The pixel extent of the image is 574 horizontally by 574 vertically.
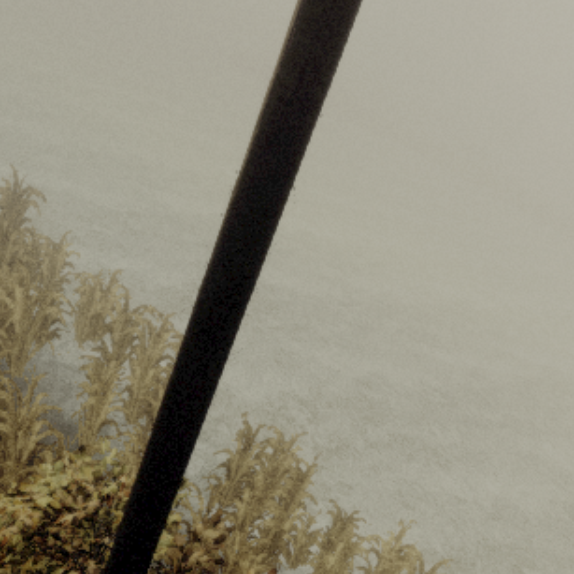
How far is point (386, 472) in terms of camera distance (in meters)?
12.5

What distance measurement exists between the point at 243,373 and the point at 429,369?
6.61m

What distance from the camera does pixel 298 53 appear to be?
2.73 meters

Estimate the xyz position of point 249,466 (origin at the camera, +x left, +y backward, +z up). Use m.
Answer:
(0.57, -9.33, -2.86)

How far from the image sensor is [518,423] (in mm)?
16815

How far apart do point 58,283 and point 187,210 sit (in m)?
9.80

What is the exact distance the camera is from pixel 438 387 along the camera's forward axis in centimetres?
1714

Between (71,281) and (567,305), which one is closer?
(71,281)

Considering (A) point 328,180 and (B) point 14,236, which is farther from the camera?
(A) point 328,180

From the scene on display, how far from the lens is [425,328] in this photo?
838 inches

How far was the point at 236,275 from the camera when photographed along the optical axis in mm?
3063

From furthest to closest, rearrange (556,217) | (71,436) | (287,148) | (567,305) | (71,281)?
(556,217)
(567,305)
(71,281)
(71,436)
(287,148)

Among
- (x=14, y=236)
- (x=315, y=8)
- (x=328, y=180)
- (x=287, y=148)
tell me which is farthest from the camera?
(x=328, y=180)

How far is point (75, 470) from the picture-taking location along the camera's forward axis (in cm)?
628

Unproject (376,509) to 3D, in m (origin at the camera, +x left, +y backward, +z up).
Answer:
(-1.78, -11.27, -4.44)

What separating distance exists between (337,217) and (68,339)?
65.7 ft

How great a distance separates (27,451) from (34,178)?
13.8 metres

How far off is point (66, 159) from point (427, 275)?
1511 cm

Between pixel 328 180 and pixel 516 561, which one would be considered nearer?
pixel 516 561
